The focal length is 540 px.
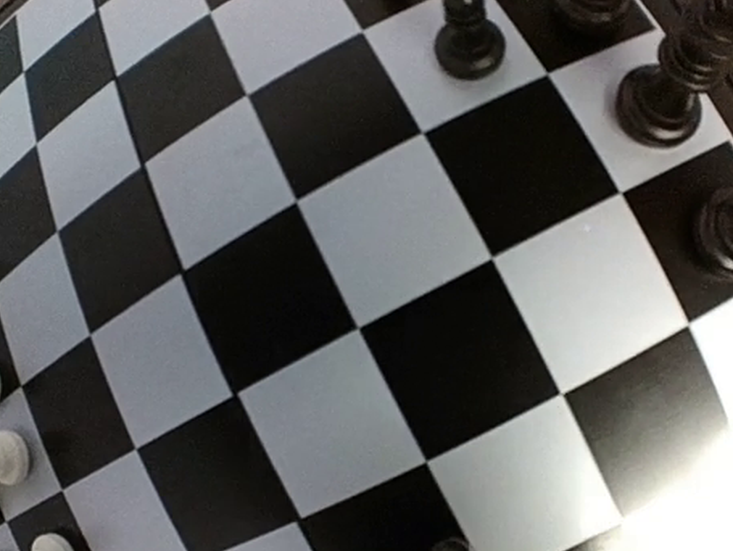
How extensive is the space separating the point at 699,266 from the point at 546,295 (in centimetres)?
3.5

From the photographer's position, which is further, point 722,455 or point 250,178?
point 250,178

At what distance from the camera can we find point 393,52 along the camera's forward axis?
12.0 cm

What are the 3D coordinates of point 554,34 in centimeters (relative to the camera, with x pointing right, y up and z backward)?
(4.2, 5.7, -11.3)

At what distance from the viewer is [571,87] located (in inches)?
4.36

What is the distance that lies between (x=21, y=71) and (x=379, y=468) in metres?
0.166

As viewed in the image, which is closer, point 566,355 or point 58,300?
point 566,355

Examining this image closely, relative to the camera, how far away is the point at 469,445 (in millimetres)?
106

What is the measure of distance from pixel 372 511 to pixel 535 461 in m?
0.037

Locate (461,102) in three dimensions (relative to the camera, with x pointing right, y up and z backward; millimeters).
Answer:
(20, 39, -115)

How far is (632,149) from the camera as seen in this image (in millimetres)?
106

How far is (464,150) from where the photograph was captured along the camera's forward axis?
0.114 meters

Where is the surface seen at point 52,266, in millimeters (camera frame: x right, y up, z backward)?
(-87, 4, -134)

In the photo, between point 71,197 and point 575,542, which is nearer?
point 575,542

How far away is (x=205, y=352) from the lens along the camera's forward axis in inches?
4.76

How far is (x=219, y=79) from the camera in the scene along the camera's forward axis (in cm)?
12.9

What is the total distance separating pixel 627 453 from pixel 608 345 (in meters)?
0.023

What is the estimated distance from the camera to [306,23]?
0.415 feet

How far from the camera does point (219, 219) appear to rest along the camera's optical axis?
12.4 centimetres

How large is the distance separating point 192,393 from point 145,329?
0.79 inches

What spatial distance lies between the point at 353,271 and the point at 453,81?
48 millimetres
